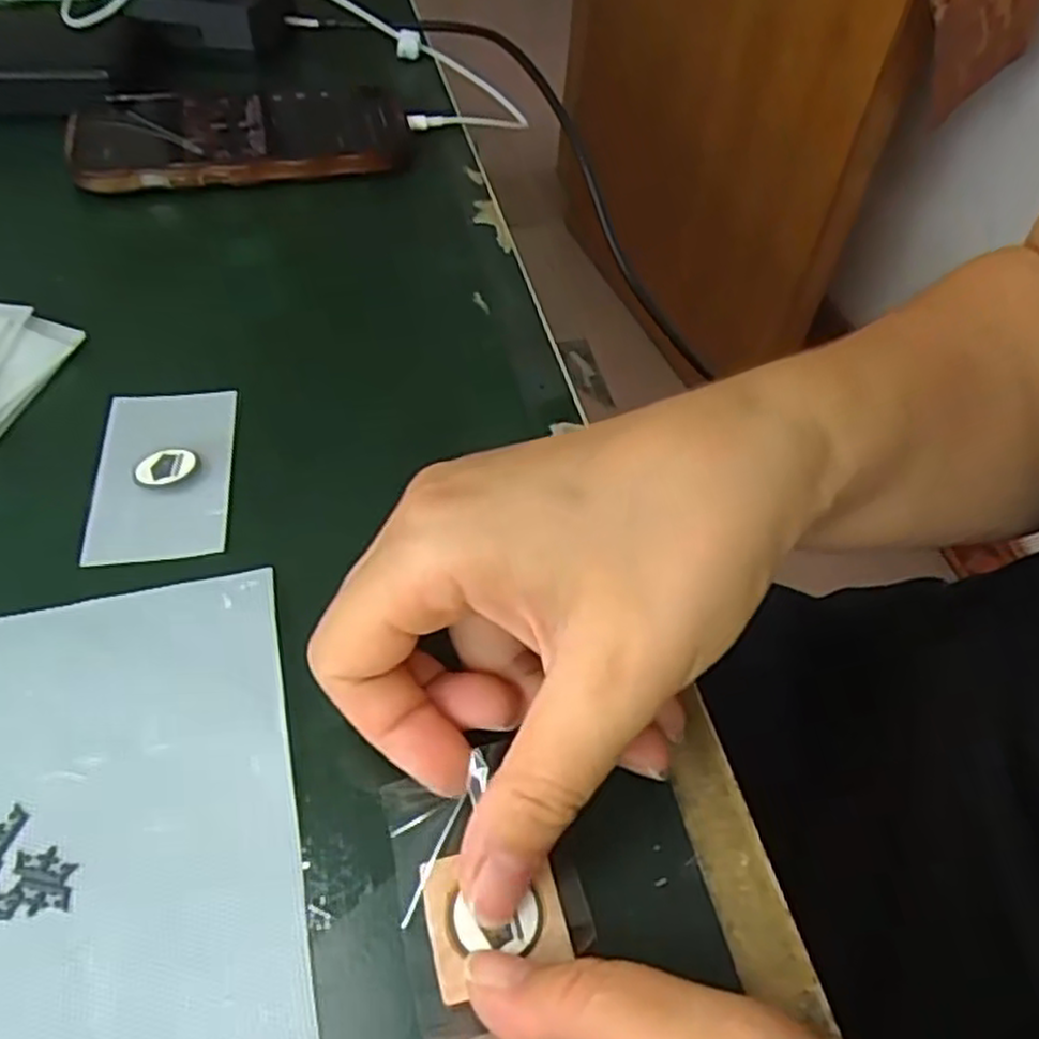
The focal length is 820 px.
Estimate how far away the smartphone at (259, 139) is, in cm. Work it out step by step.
Edges: (65, 148), (408, 126)
True span across the view ≈ 16.6 cm
Span in pixels = √((408 − 65)² + (148 − 126)²) = 344 px
Distance from the camera = focal length × true span ÷ span in pixels = 820 × 16.6 ÷ 344 = 39.6 cm
